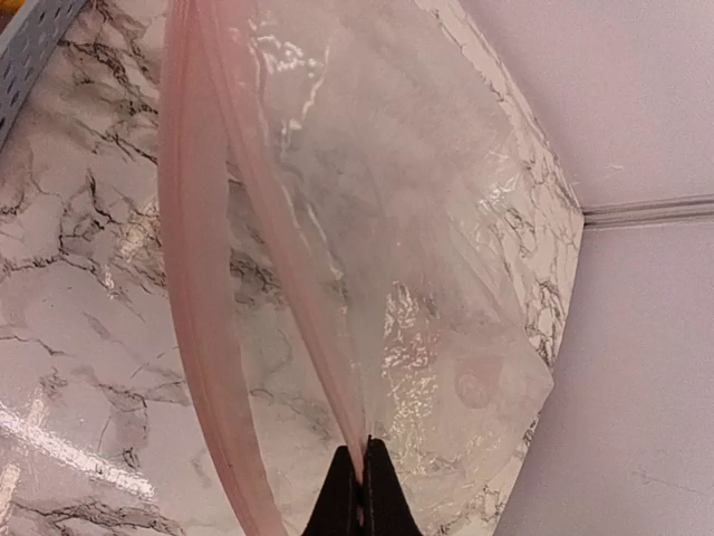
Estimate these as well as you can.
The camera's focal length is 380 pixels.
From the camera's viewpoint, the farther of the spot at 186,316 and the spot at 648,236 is the spot at 648,236.
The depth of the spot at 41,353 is 15.2 centimetres.
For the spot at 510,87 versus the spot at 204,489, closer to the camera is the spot at 204,489.
